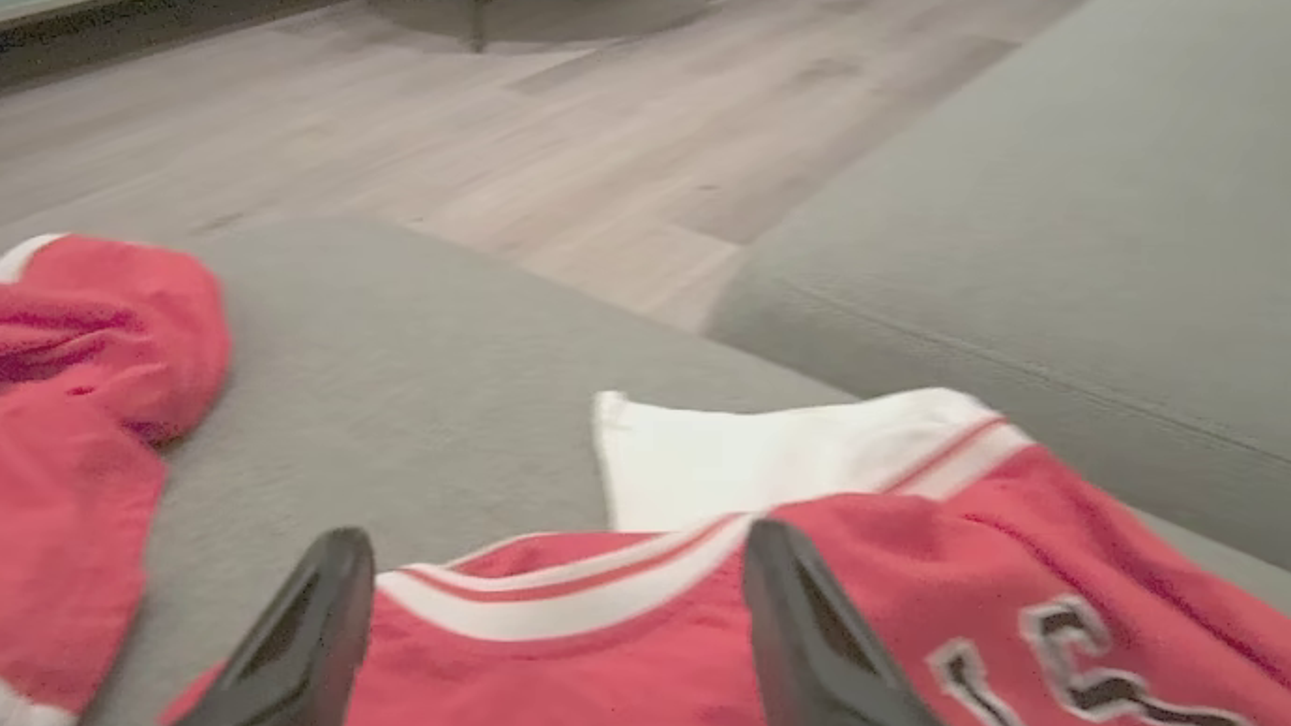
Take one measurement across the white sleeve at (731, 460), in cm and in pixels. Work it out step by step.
Real span ≈ 11.0 cm
Opposite edges: (599, 461), (930, 459)
Span in pixels = sqrt((930 - 599)^2 + (461 - 459)^2) = 331 px
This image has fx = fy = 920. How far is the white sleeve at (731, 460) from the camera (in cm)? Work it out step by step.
Distance = focal length * real span / span in pixels = 920 * 11.0 / 331 = 30.6 cm
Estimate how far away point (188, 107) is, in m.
1.77
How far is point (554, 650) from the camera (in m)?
0.23
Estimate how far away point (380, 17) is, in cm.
221.1
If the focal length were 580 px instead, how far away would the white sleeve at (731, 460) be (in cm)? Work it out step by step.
Distance = focal length * real span / span in pixels = 580 * 11.0 / 331 = 19.3 cm
